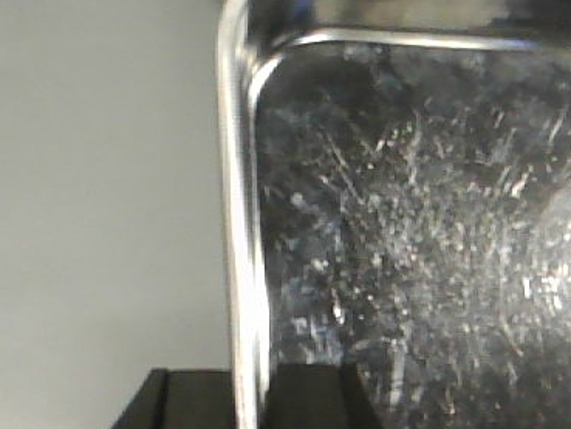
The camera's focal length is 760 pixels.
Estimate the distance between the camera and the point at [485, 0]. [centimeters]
23.7 cm
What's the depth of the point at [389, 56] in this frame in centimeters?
23.9 cm
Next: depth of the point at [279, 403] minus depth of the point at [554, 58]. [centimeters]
-14.3 cm
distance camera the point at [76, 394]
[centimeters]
132.2 cm
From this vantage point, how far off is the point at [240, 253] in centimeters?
16.8 cm
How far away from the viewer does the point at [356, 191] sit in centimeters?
21.8 cm
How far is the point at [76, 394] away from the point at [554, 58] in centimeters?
121.2 cm
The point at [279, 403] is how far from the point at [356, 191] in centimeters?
11.1 cm
